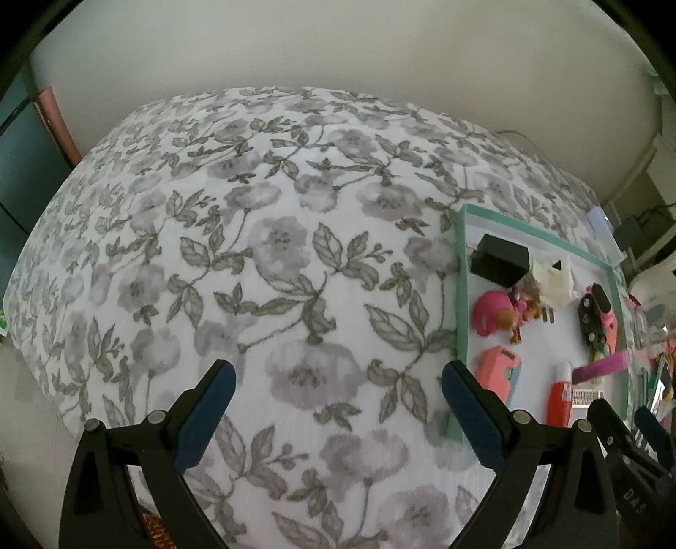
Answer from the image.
### pixel 356,290 or pixel 301,373 nearer to camera
Pixel 301,373

### how far is it the tray at 462,296 to pixel 278,113
(Unit: centimeters)
40.1 cm

### Depth reading at pixel 137,188? (Unit: centimeters)
29.2 cm

### Is the tray at 462,296 more in the foreground than pixel 278,113? True or false?
True

